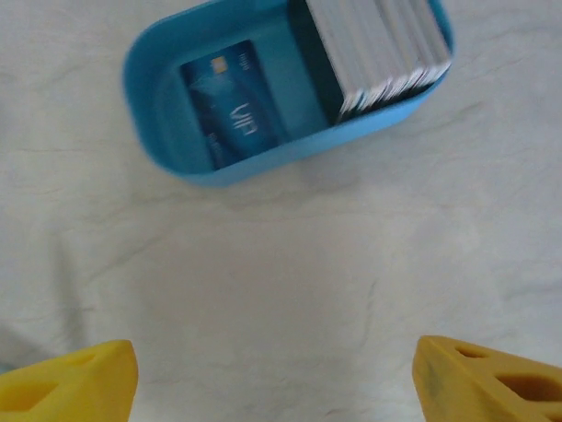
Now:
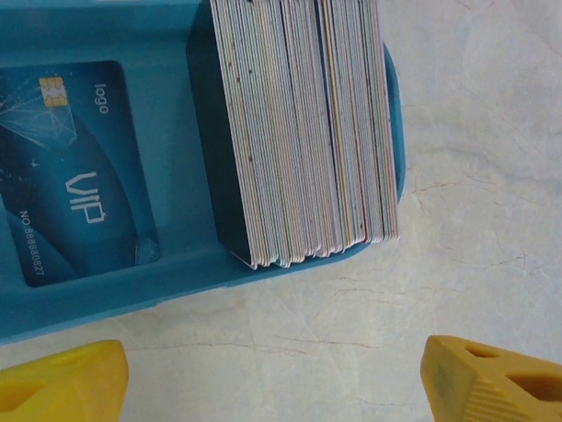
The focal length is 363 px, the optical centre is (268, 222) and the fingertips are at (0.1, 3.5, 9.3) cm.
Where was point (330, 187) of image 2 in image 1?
[388, 40]
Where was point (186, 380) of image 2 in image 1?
[328, 242]
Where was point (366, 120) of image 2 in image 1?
out of view
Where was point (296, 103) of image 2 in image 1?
out of view
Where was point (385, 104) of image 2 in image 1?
out of view
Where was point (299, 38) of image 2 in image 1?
out of view
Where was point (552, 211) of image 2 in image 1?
out of view
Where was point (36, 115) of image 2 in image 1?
[212, 79]
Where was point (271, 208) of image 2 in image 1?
[350, 61]
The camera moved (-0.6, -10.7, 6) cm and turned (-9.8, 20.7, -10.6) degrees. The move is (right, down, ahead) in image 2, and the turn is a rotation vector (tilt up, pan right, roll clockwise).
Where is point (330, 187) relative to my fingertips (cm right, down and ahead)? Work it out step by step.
Same point in image 1: (388, 40)
Lens distortion: small
With the camera's turn undone = (388, 40) rotated by (9.8, -20.7, 10.6) degrees = (296, -14)
Disparity in y = -14 - 187 = -201 px
Pixels from centre = -14 - 222 = -236 px
Depth = (focal length * move down - pixels from centre * move ahead) / disparity = (363 * (-10.7) - (-236) * 6) / (-201) = (-3884.1 - (-1416)) / (-201) = -2468.1 / (-201) = 12.3 cm
Right of the camera = (x - centre x) * depth / focal length = (330 - 268) * 12.3 / 363 = 2.1 cm
Down from the camera = (y - centre y) * depth / focal length = (187 - 222) * 12.3 / 363 = -1.2 cm
Offset = (right, down, depth) - fingertips = (2.1, -1.2, 12.3) - (0.1, 3.5, 9.3) = (2.0, -4.7, 3.0) cm
Between the fingers? no
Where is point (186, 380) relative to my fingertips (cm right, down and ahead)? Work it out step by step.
Same point in image 1: (328, 242)
Lens distortion: small
With the camera's turn undone = (328, 242) rotated by (9.8, -20.7, 10.6) degrees = (197, 178)
Disparity in y = 178 - 380 = -202 px
Pixels from centre = 178 - 222 = -44 px
Depth = (focal length * move down - pixels from centre * move ahead) / disparity = (363 * (-10.7) - (-44) * 6) / (-202) = (-3884.1 - (-264)) / (-202) = -3620.1 / (-202) = 17.9 cm
Right of the camera = (x - centre x) * depth / focal length = (186 - 268) * 17.9 / 363 = -4.0 cm
Down from the camera = (y - centre y) * depth / focal length = (380 - 222) * 17.9 / 363 = 7.8 cm
Offset = (right, down, depth) - fingertips = (-4.0, 7.8, 17.9) - (0.1, 3.5, 9.3) = (-4.1, 4.3, 8.6) cm
Between the fingers? no
